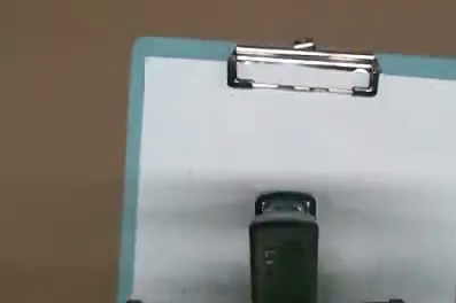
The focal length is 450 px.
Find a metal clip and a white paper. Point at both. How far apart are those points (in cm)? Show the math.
Metal clip: pixel (303, 55), depth ≈ 28.3 cm
White paper: pixel (381, 160), depth ≈ 28.8 cm
Difference across the image ≈ 8.3 cm
Depth difference = 28.8 - 28.3 = 0.5 cm
Straight-line distance = √(difference across the image² + depth difference²) = √(8.3² + 0.5²) = 8.3 cm
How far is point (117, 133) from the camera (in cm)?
28.5
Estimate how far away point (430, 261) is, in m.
0.291
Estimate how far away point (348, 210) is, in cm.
28.8
